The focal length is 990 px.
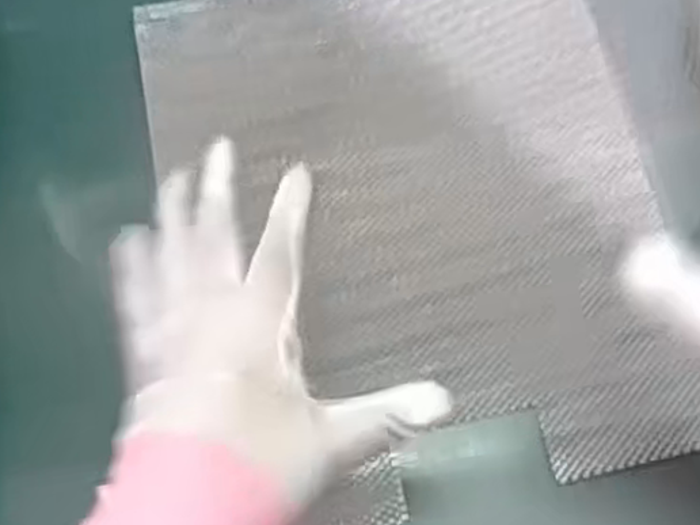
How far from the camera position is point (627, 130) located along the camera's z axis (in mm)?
557

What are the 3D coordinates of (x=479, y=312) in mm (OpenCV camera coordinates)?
(71, 27, 536)

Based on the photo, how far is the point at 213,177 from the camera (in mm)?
435

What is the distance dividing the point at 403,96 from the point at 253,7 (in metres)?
0.105

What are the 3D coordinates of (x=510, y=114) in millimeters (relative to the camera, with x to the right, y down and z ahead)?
(97, -89, 580)

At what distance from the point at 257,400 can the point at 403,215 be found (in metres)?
0.198

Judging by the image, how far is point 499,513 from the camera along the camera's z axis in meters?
0.566

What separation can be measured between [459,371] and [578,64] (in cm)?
20.2

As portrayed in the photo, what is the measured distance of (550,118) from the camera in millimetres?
575

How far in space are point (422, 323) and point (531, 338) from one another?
0.194ft

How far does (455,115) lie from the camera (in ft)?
1.911

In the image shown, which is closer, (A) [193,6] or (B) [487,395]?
(B) [487,395]

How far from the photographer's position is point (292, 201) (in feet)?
1.405

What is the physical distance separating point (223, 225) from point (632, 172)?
0.245 metres

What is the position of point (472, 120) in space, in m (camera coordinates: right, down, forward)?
(0.074, -0.086, 0.580)

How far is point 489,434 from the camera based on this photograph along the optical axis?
22.46 inches

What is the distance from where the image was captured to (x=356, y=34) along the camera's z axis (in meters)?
0.596

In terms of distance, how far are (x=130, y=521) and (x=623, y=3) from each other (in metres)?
0.409

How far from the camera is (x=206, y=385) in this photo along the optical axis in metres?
0.398
